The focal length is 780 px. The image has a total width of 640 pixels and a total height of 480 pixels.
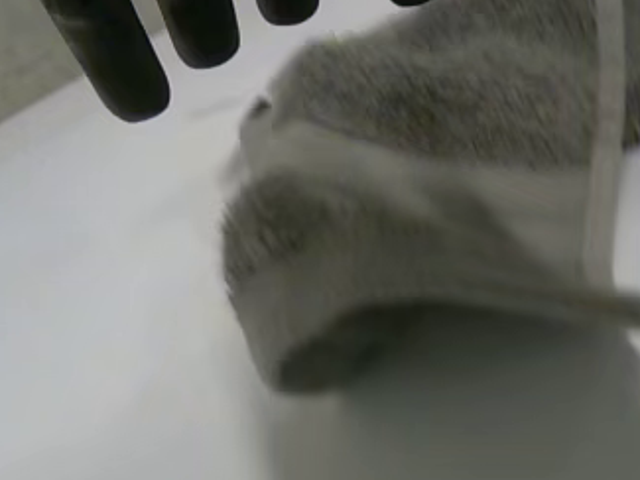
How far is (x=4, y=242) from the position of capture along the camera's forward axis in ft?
1.578

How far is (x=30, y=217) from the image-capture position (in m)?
0.500

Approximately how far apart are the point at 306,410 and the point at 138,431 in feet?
0.208

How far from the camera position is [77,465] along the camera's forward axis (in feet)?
0.843

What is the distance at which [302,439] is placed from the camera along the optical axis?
21.7cm

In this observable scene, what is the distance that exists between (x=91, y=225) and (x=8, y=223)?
0.309 ft

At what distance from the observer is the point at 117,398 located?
0.278 m

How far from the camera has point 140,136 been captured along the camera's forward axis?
53.6cm

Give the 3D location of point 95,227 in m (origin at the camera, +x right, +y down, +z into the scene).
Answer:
(-0.118, -0.006, 0.436)

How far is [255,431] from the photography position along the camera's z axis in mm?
228

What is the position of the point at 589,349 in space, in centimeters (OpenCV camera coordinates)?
(7.1, 2.9, 19.6)

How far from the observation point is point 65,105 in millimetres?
692

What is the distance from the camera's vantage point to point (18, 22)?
0.723 metres

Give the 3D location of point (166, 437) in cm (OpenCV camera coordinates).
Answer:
(-4.7, 6.2, 24.6)
